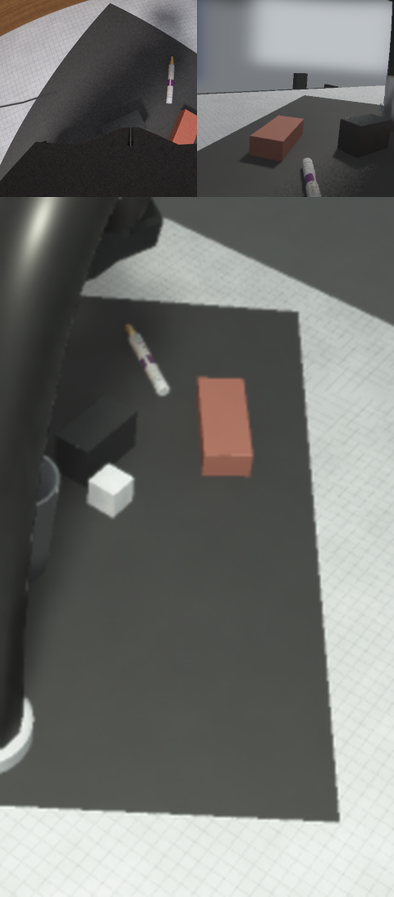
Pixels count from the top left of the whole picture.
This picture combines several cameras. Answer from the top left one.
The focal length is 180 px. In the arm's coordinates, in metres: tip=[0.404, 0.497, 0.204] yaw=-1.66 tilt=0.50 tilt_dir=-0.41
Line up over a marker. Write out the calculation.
Marker: at (170, 81)
Where the gripper would land: (113, 133)
Error right in the picture ~ 0.135 m
Error up in the picture ~ 0.120 m
Picture right, in the arm's axes = (cos(yaw), sin(yaw)) = (cos(-1.66), sin(-1.66)) = (-0.089, -0.996)
Picture up, in the arm's axes = (-sin(yaw), cos(yaw)) = (0.996, -0.089)
Move = error right * picture right + error up * picture up = 0.135 * (-0.089, -0.996) + 0.120 * (0.996, -0.089) = (0.108, -0.145) m
Goal = tip + move = (0.404, 0.497) + (0.108, -0.145) = (0.512, 0.352) m
Length of the move = sqrt(0.108**2 + (-0.145)**2) = 0.181 m
Lined up already (within 0.02 m)? 0.181 >= 0.02, so no
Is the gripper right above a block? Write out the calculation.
Block: at (185, 128)
Where the gripper would land: (113, 133)
Error right in the picture ~ 0.160 m
Error up in the picture ~ 0.010 m
Picture right, in the arm's axes = (cos(yaw), sin(yaw)) = (cos(-1.66), sin(-1.66)) = (-0.089, -0.996)
Picture up, in the arm's axes = (-sin(yaw), cos(yaw)) = (0.996, -0.089)
Move = error right * picture right + error up * picture up = 0.160 * (-0.089, -0.996) + 0.010 * (0.996, -0.089) = (-0.004, -0.160) m
Goal = tip + move = (0.404, 0.497) + (-0.004, -0.160) = (0.400, 0.337) m
Length of the move = sqrt((-0.004)**2 + (-0.160)**2) = 0.160 m
Lined up (within 0.02 m)? 0.160 >= 0.02, so no
